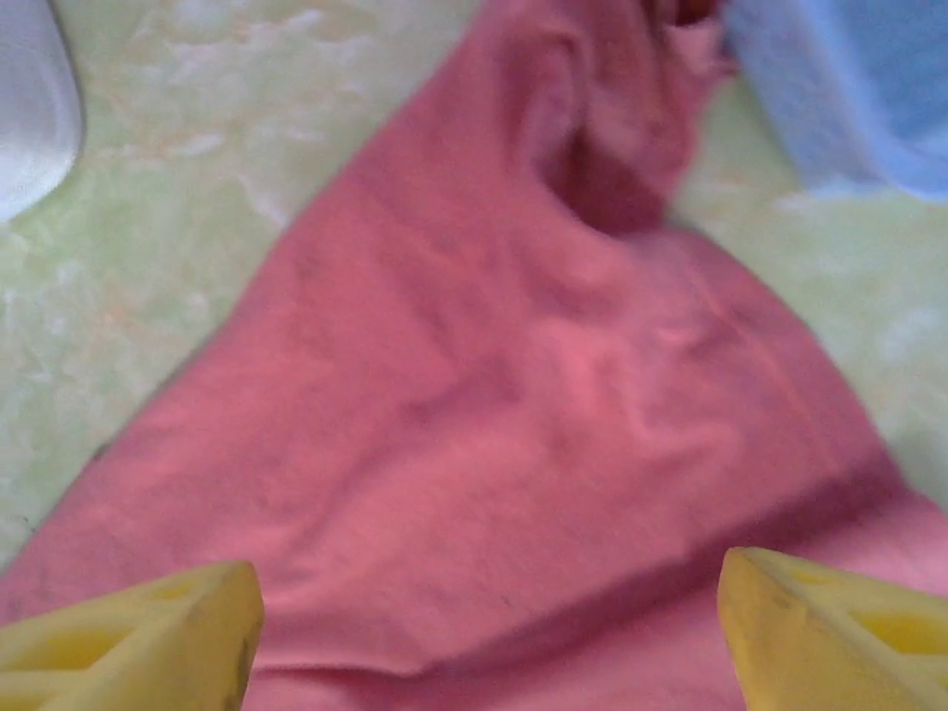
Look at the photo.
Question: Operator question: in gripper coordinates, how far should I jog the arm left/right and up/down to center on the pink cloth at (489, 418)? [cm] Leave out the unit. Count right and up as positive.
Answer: [0.3, -4.5]

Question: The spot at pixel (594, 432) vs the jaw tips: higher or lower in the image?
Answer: higher

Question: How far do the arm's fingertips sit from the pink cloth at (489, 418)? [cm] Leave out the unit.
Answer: 13.5

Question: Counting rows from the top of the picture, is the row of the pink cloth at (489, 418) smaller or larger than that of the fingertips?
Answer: smaller

